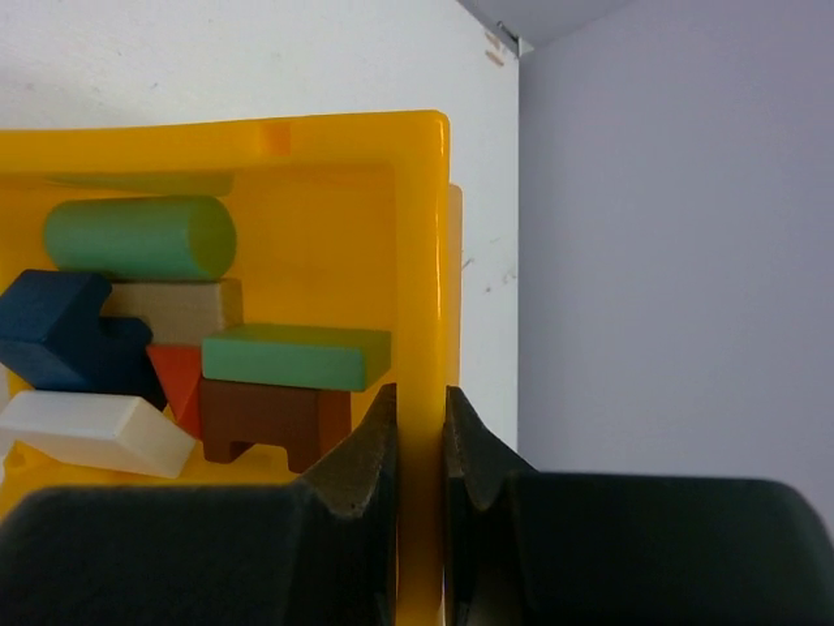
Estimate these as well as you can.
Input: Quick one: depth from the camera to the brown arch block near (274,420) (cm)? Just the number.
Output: 14.8
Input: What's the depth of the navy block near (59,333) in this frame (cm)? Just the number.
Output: 13.3
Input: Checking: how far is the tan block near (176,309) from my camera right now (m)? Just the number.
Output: 0.158
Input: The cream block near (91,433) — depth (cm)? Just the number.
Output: 13.5
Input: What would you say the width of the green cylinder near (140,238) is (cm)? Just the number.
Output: 2.5
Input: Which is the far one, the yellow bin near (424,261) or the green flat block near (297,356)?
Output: green flat block
